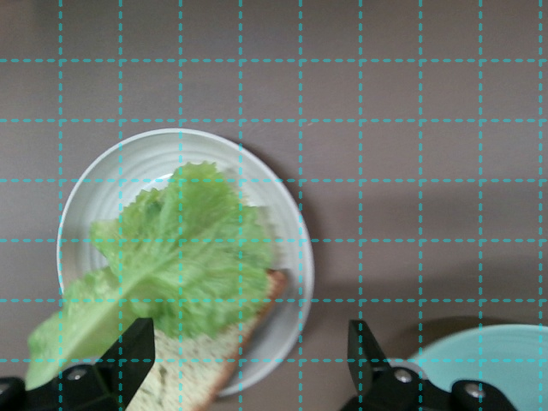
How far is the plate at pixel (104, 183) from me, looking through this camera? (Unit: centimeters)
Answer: 26.1 centimetres
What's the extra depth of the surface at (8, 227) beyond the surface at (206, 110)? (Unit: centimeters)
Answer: 4.2 centimetres
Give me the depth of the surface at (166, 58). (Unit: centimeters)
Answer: 26.0 centimetres
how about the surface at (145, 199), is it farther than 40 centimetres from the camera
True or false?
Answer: false
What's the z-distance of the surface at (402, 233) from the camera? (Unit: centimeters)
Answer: 23.6 centimetres
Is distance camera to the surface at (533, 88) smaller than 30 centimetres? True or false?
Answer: true
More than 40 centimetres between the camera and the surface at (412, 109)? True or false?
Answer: false
